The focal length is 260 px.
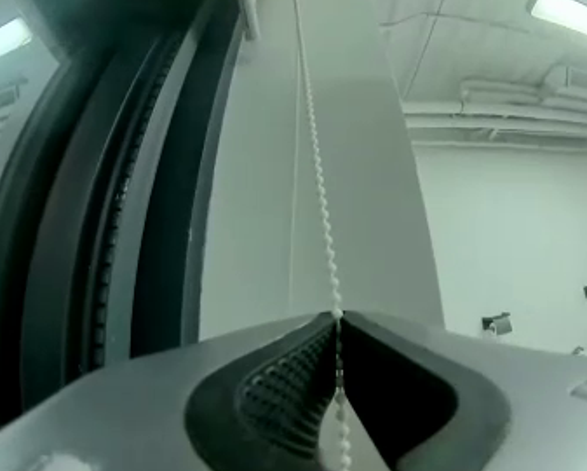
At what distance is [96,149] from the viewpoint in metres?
0.205

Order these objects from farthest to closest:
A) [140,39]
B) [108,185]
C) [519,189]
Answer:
1. [519,189]
2. [140,39]
3. [108,185]

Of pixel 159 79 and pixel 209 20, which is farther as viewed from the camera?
pixel 209 20

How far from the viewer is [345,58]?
1.043 ft

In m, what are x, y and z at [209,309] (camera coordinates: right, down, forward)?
(-0.079, 0.070, 0.250)

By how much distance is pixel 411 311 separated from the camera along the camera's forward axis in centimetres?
22.6

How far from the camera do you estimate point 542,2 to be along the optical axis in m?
0.645

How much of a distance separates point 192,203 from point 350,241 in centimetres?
15.3

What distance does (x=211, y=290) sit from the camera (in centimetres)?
25.5

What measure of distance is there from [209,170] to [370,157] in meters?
0.175

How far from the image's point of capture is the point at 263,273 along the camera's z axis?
0.255m

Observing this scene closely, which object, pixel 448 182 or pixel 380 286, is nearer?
pixel 380 286

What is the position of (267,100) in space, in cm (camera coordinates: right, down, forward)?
(-3.8, -17.1, 31.0)

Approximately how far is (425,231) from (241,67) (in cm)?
33.1

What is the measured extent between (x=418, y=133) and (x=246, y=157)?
2.101m

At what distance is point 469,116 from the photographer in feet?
5.285

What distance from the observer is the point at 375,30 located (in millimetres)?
330

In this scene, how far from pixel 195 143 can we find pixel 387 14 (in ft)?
5.660

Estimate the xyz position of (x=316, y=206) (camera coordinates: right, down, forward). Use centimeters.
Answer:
(2.3, -2.9, 26.5)

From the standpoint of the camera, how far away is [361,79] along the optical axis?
11.96 inches

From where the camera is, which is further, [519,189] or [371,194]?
[519,189]

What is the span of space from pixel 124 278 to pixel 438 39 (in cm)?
209.4

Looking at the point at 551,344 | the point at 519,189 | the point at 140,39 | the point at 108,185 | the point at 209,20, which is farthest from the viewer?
the point at 519,189
